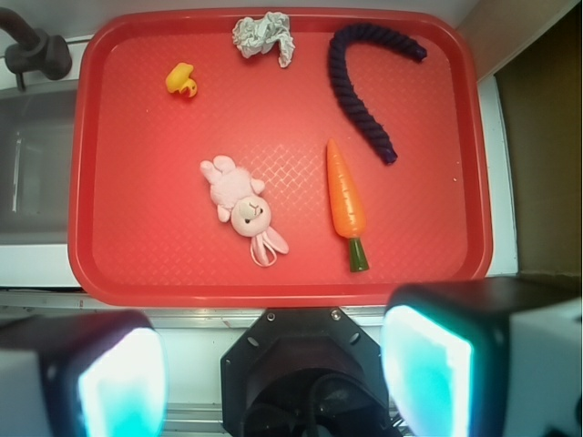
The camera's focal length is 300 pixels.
Q1. i need the depth for the yellow duck at 181,81
A1. Depth: 0.282 metres.

Q2. What's the z-distance of the surface at 107,247 from the camera?
A2. Maybe 0.284 metres.

Q3. I want to know how far the surface at 57,18 is from the camera.
A3. 0.293 metres from the camera.

Q4. Can you estimate how far the yellow duck at 181,81 is from the red tray at 138,237?
A4. They're about 0.155 metres apart.

Q5. How far back from the lens is the red tray at 138,237?
A5. Its depth is about 0.286 metres.

Q6. What's the z-distance of the surface at 557,176 from the camera?
A6. Depth: 0.250 metres.

Q7. Find the depth of the surface at 25,112.
A7. Its depth is about 0.303 metres.

Q8. What depth would a depth sensor at the camera report for the surface at 309,116?
A8. 0.300 metres from the camera.

